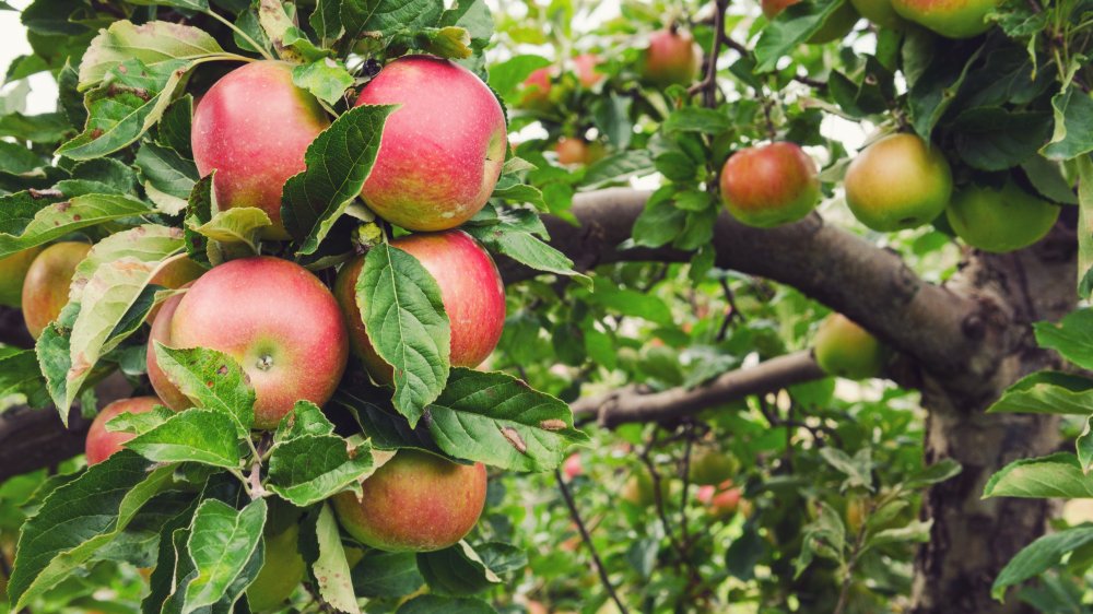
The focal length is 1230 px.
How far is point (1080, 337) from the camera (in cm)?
82.3
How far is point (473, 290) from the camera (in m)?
0.628
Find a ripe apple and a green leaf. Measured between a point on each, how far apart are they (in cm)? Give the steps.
Ripe apple: at (265, 331), depth ~ 58.7 cm
Green leaf: at (407, 326), depth ~ 59.4 cm
Offset in the image plane ~ 6.7 cm
Depth offset = 59.4 - 58.7 = 0.7 cm
Straight-line distance = sqrt(offset in the image plane**2 + depth offset**2) = sqrt(6.7**2 + 0.7**2) = 6.7 cm
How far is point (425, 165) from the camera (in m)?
0.612
